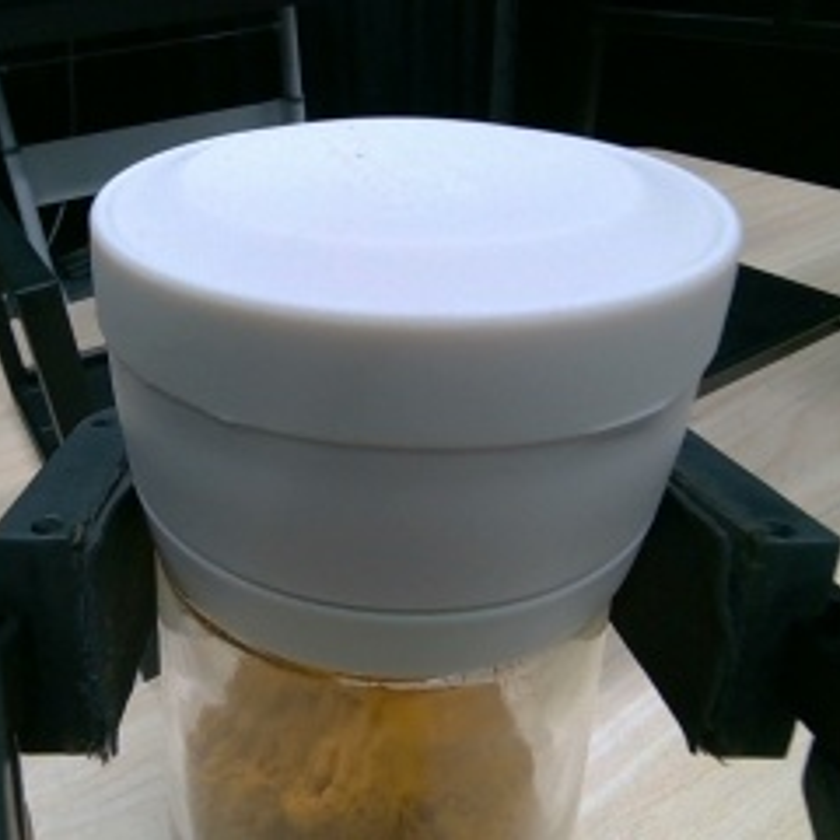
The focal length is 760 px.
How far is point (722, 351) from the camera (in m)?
0.358
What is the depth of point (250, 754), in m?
0.075
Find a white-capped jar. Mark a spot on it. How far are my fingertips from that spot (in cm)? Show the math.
Where the fingertips would meet: pixel (376, 470), depth ≈ 11.4 cm
White-capped jar: pixel (418, 295), depth ≈ 5.0 cm
Ahead = object depth - fingertip depth = 5.0 - 11.4 = -6.4 cm
Right of the fingertips ≈ -0.3 cm
Down from the fingertips ≈ -1.6 cm
Straight-line distance = √(ahead² + right² + down²) = √((-6.4)² + (-0.3)² + (-1.6)²) = 6.6 cm
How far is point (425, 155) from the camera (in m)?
0.074
